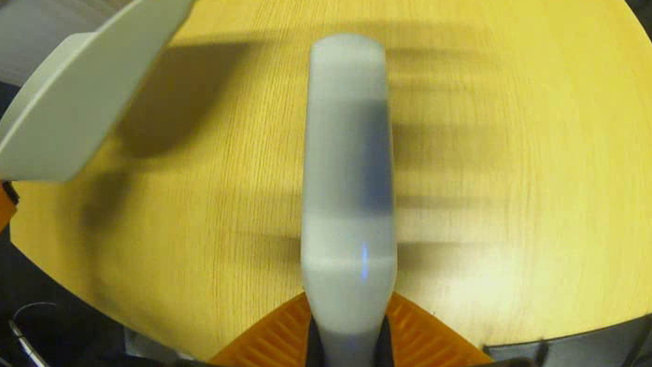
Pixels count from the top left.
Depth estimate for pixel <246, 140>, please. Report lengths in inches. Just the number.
8.0
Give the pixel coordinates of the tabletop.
<536, 118>
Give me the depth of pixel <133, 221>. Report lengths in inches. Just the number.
8.6
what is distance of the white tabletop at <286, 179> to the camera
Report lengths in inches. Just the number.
can't see any white tabletop
